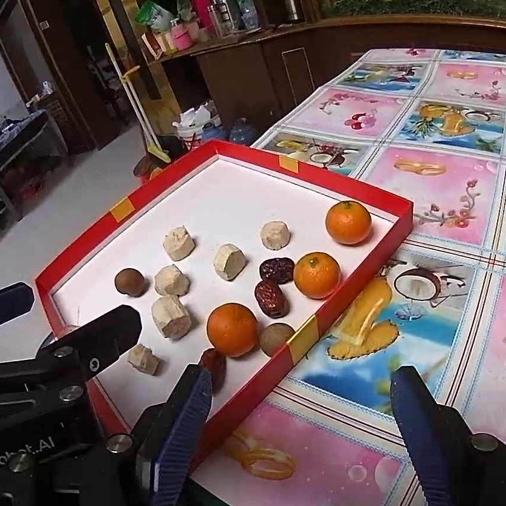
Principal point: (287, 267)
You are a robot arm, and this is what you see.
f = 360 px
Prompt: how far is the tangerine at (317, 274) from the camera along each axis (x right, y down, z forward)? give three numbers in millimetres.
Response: (12, -1, 240)

